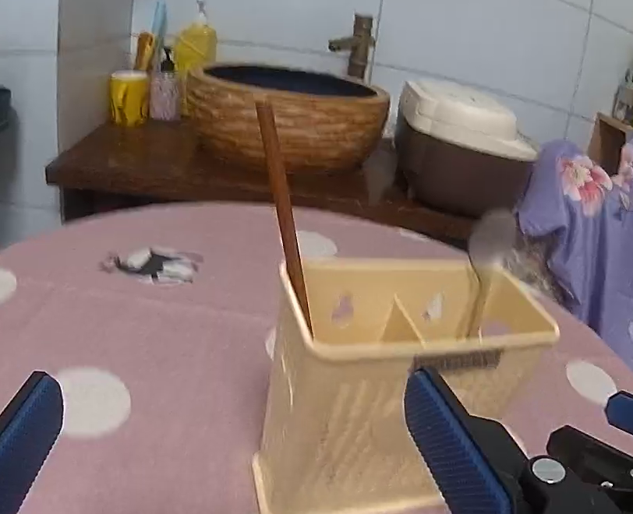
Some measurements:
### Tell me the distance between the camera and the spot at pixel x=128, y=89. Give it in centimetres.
90.3

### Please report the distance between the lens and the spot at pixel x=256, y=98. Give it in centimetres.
70.1

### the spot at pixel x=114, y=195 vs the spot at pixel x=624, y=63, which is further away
spot at pixel x=624, y=63

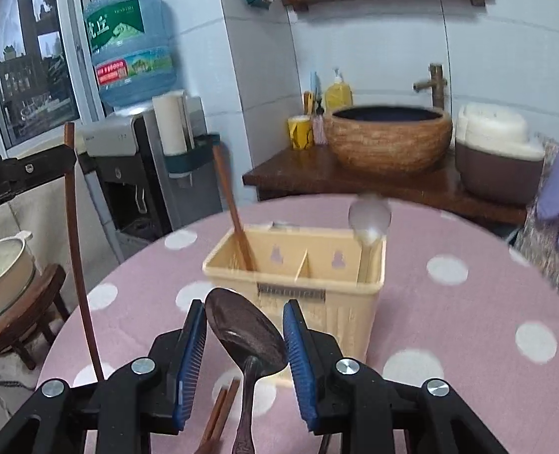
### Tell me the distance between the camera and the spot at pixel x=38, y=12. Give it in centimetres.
63.7

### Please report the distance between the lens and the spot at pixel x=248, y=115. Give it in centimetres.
90.0

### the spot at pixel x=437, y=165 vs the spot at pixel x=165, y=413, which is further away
spot at pixel x=437, y=165

